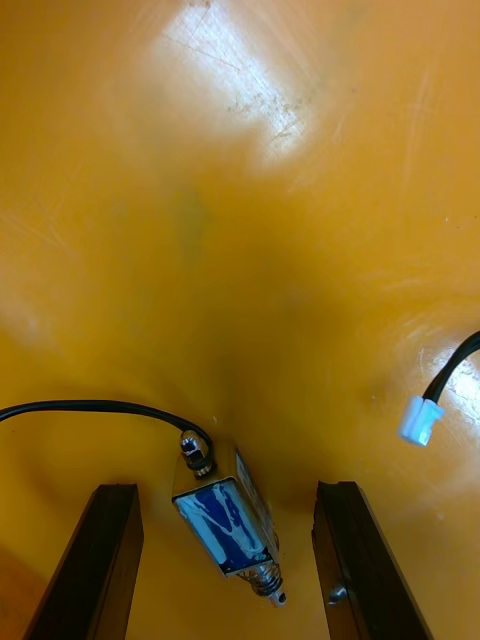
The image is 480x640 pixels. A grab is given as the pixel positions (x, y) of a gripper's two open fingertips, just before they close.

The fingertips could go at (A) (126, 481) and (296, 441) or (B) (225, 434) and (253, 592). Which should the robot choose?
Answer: A

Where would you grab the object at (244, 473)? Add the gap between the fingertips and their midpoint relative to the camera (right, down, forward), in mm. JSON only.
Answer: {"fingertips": [[171, 542], [309, 490]], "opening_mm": 40, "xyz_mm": [2, 54, 102]}

